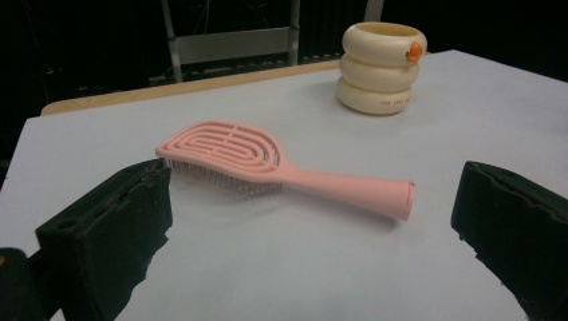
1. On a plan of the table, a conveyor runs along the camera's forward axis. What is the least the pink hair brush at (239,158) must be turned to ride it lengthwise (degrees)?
70°
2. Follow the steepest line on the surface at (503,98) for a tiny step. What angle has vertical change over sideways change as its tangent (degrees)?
0°
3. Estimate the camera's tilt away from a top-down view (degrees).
54°
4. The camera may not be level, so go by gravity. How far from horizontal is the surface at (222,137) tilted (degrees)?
5°
